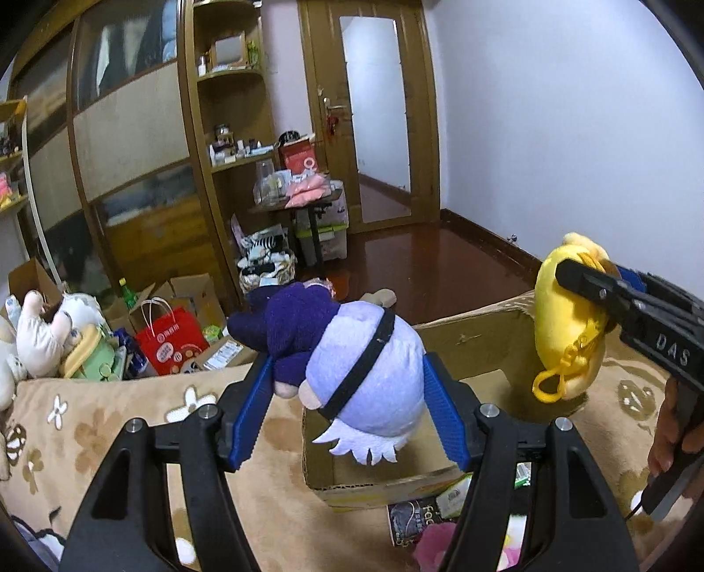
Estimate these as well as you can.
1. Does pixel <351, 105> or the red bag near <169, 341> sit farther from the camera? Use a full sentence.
Between the red bag near <169, 341> and pixel <351, 105>, the one that lies farther from the camera is pixel <351, 105>.
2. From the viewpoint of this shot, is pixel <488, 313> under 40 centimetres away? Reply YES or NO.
YES
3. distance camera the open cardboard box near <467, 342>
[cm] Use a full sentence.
The open cardboard box near <467, 342> is at a depth of 28.4 centimetres.
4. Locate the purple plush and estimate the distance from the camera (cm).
<347, 362>, 9.8 centimetres
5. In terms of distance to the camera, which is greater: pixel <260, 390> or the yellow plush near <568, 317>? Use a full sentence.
Of the pair pixel <260, 390> and the yellow plush near <568, 317>, the one farther out is the yellow plush near <568, 317>.
